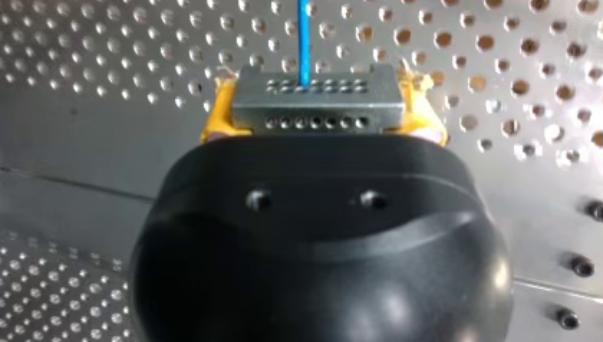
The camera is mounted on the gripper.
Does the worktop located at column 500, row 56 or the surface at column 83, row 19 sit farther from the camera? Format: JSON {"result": "surface at column 83, row 19"}
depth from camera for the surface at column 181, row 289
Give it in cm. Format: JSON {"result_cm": 7.2}
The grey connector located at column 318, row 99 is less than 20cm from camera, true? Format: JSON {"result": true}
